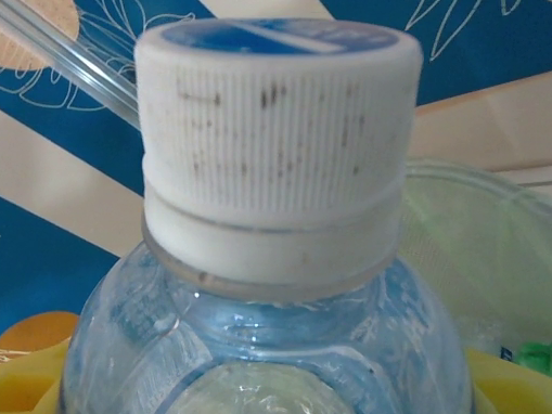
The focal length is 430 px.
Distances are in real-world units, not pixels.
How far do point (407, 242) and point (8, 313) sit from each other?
54.1cm

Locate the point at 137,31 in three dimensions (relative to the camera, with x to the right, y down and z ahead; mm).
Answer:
(-188, -237, 564)

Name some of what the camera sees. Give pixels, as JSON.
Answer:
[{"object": "bottle", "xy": [269, 367]}]

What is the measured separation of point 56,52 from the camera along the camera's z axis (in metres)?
0.607

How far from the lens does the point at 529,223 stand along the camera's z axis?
0.204 metres

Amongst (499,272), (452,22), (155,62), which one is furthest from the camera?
(452,22)

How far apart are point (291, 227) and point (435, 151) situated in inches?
21.84

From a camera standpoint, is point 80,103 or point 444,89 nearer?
point 444,89

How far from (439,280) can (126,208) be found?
1.702ft

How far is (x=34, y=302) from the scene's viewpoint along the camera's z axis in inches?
23.28

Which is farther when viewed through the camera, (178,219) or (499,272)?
(499,272)

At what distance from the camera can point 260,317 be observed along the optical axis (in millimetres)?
78

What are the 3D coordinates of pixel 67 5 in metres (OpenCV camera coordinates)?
(-0.284, -0.275, 0.563)

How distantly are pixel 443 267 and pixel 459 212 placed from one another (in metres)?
0.085

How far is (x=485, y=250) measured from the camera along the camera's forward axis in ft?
0.908

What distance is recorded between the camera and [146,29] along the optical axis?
1.815 feet

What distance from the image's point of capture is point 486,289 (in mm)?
326

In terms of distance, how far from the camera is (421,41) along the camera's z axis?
435 mm
